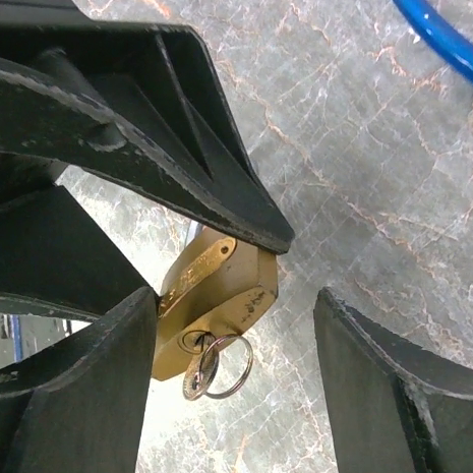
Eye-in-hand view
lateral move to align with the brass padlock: left by 0.5 centimeters
